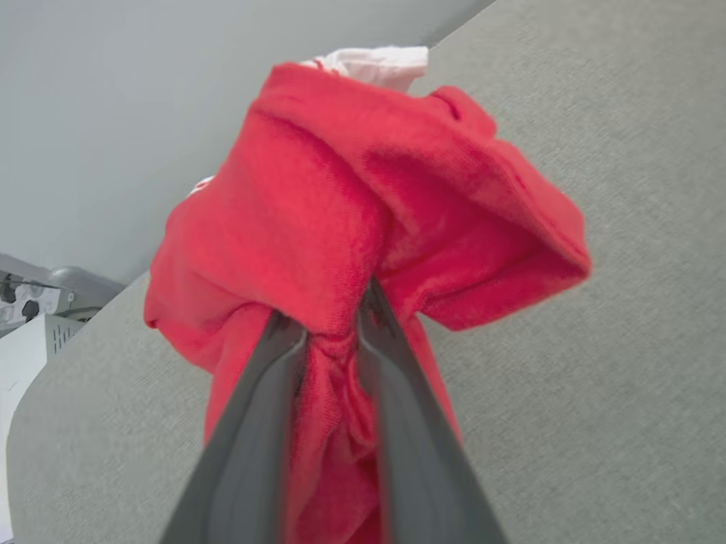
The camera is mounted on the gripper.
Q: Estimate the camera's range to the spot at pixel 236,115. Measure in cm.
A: 47.7 cm
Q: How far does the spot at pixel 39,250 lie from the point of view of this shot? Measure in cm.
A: 45.9 cm
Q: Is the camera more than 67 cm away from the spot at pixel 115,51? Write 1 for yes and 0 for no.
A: 0
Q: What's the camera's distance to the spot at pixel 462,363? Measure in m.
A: 0.236 m
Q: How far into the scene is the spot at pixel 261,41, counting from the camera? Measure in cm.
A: 42.0 cm
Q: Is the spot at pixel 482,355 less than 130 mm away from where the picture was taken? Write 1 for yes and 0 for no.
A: 0
